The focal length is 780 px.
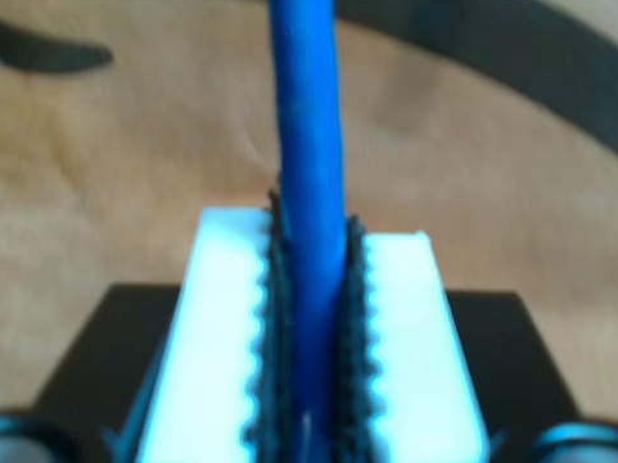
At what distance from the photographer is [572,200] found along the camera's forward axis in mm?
216

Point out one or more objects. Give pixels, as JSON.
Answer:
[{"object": "cable", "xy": [303, 184]}]

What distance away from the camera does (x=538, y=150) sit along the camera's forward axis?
21.0cm

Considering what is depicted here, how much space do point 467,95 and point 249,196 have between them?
6.6 centimetres

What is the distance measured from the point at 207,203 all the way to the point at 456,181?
0.071m

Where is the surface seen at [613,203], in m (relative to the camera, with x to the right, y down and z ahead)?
(0.085, -0.008, 0.216)

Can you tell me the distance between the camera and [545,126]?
20.6 centimetres

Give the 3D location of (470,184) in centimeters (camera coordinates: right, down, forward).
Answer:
(4.5, -1.3, 21.6)

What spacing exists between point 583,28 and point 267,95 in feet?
0.267

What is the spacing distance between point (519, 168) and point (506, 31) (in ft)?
0.124

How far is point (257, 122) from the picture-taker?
21.3cm

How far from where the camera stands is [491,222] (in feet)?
0.727

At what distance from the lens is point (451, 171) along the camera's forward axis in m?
0.215

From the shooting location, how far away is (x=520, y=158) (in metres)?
0.212

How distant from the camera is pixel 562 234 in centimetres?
22.2
